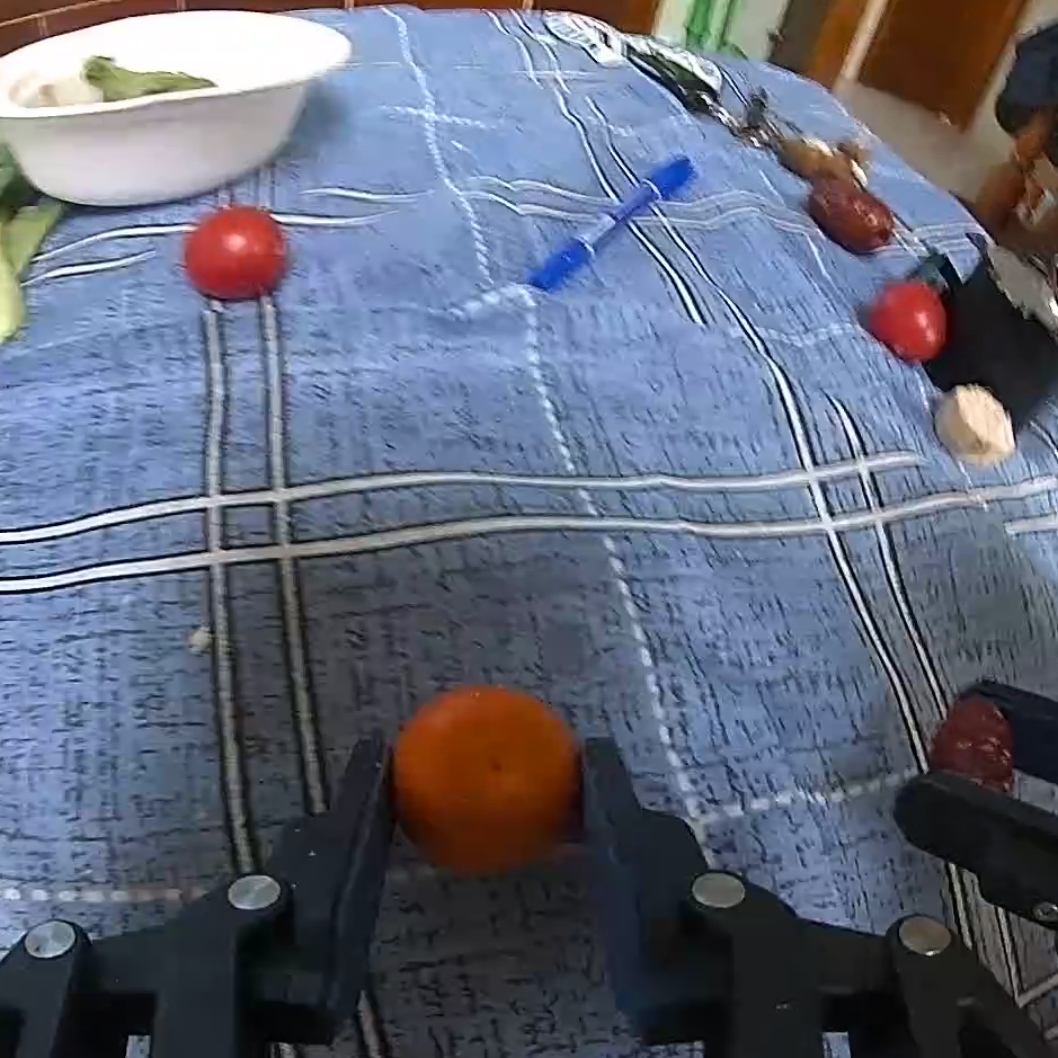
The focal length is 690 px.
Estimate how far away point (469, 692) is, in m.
0.120
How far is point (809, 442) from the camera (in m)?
0.182
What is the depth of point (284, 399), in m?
0.167
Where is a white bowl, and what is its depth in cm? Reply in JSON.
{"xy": [141, 151], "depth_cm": 17.6}
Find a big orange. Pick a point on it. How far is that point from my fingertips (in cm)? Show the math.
Where the fingertips would meet: at (484, 757), depth ≈ 13.1 cm
Big orange: at (486, 762), depth ≈ 10.9 cm
Forward = object depth − fingertip depth = 10.9 − 13.1 = -2.2 cm
Right of the fingertips ≈ 0.0 cm
Down from the fingertips ≈ -0.5 cm
Total distance = √(forward² + right² + down²) = √((-2.2)² + 0.0² + (-0.5)²) = 2.3 cm
